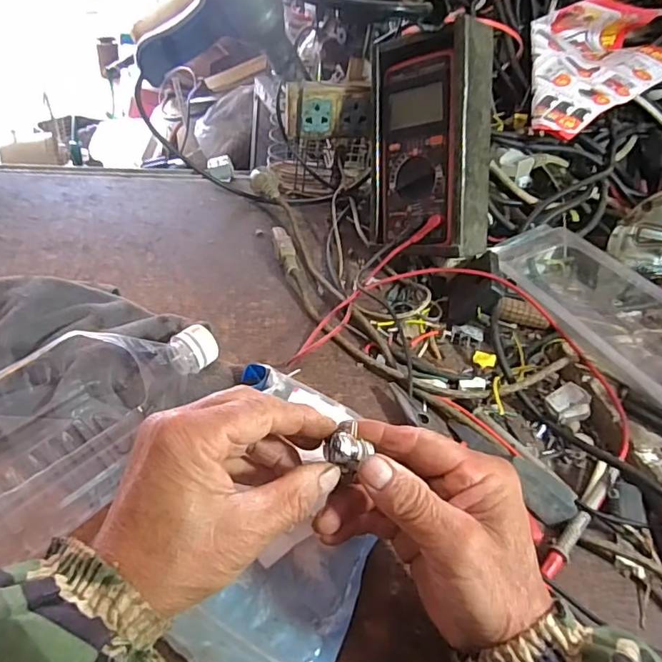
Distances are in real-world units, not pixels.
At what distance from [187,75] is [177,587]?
6.868 ft

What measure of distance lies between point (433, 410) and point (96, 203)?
434 millimetres

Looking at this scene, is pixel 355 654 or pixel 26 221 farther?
pixel 26 221

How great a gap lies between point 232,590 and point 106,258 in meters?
0.352

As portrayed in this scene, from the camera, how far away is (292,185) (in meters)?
0.664

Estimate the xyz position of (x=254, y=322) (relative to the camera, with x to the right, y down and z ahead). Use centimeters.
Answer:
(-7.3, -0.8, 49.7)

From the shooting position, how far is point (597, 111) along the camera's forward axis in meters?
0.583

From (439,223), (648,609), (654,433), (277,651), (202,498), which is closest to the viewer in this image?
(202,498)

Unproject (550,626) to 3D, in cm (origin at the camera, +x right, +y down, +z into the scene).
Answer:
(10.2, 13.9, 26.4)

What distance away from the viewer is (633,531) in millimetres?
404

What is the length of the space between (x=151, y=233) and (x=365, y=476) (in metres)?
0.404

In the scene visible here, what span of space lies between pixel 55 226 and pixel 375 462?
451 mm

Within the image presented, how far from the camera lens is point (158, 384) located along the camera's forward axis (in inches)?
15.57

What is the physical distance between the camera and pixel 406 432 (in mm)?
305

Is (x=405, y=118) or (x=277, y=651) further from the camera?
(x=405, y=118)

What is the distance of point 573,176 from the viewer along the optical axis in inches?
25.33

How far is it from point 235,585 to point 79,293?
0.265 meters

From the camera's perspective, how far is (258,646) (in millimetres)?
306

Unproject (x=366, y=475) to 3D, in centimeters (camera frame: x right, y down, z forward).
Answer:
(1.8, 7.5, 28.3)

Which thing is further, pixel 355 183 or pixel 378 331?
pixel 355 183

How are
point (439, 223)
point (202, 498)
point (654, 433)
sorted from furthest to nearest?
point (439, 223) > point (654, 433) > point (202, 498)

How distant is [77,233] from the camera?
0.547 m

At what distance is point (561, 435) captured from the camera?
0.454m
